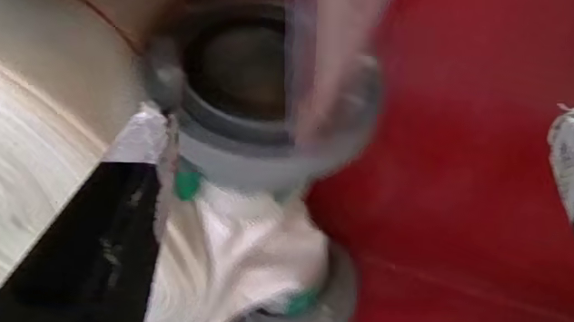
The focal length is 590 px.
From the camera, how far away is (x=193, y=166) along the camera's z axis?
262 millimetres

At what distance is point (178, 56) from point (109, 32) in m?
0.029

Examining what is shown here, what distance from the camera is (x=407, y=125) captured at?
0.350 meters

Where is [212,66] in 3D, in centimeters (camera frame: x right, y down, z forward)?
(-3.1, -4.1, 25.4)

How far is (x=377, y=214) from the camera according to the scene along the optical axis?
0.432m

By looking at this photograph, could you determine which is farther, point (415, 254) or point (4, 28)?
point (415, 254)

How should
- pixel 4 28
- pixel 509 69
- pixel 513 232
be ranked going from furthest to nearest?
pixel 513 232
pixel 509 69
pixel 4 28

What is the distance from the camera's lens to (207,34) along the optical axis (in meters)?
0.260

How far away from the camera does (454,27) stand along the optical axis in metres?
0.281

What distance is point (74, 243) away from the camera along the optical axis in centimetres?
8.9

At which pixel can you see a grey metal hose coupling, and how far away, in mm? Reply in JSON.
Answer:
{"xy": [260, 87], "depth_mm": 253}

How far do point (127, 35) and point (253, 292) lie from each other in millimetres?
192

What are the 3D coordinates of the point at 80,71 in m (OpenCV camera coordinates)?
(-0.079, -0.035, 0.232)

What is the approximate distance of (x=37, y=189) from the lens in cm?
28.8

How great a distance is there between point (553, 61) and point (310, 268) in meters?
0.206

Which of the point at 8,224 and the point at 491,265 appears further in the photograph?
the point at 491,265

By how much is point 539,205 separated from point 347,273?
0.152 m

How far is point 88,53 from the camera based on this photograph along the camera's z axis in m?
0.235
